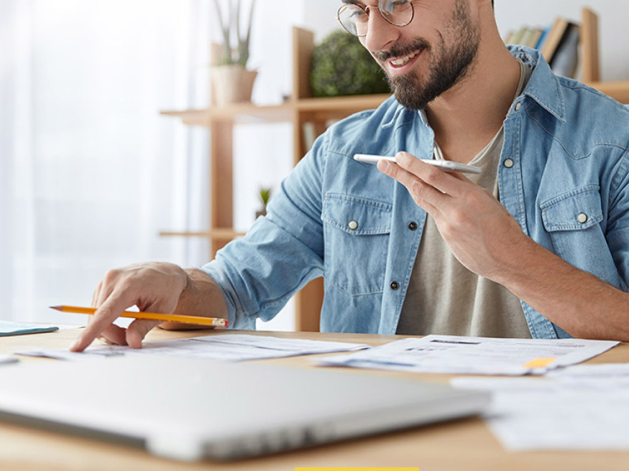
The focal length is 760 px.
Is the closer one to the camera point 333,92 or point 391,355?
point 391,355

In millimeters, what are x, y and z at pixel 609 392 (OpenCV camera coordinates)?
(202, 108, 507)

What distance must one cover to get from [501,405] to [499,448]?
3.7 inches

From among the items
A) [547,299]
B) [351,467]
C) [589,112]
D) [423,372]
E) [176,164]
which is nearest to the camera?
[351,467]

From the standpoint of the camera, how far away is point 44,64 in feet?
8.48

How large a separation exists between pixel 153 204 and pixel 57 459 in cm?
269

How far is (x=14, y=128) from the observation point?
8.09 feet

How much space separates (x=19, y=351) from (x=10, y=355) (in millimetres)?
36

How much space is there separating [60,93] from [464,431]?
247 centimetres

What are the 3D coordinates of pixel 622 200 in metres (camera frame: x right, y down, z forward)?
(0.47, -0.05, 1.13)

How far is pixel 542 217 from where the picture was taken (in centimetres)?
120

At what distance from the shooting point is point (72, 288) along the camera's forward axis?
266 cm

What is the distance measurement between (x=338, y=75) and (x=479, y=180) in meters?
1.45

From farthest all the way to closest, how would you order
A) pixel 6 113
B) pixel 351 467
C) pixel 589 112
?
pixel 6 113
pixel 589 112
pixel 351 467

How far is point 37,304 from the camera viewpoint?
256 cm

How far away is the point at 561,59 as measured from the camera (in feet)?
7.95

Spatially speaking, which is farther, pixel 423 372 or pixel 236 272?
pixel 236 272

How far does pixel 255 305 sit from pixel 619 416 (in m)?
0.91

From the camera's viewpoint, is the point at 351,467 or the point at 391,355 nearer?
the point at 351,467

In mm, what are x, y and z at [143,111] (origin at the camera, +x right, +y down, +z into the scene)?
(-661, -480, 2965)

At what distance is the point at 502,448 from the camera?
38 cm

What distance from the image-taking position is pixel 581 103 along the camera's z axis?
1281 mm

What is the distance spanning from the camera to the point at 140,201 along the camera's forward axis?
297 cm
